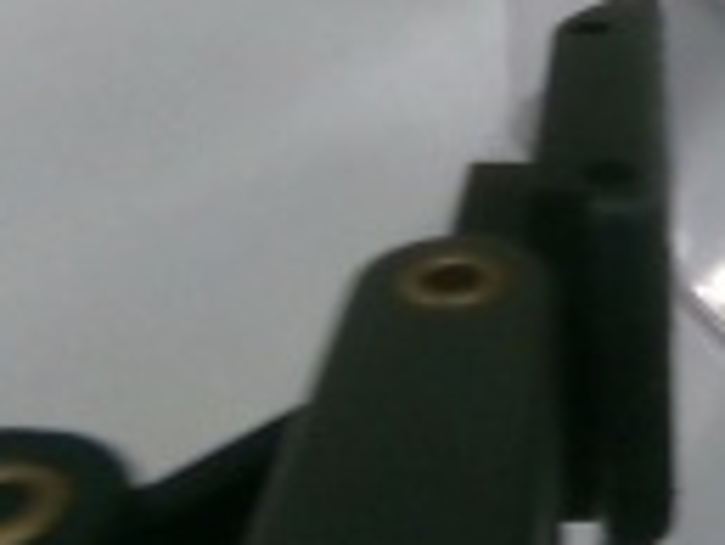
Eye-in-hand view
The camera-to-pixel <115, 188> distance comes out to 18.9 cm.
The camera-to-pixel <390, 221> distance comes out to 18.0 cm.
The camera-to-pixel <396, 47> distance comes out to 19.5 cm.
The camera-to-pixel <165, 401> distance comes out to 17.2 cm.
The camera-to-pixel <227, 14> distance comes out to 20.1 cm.
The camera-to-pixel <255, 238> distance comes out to 18.2 cm.
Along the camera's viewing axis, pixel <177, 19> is 20.2 cm out.
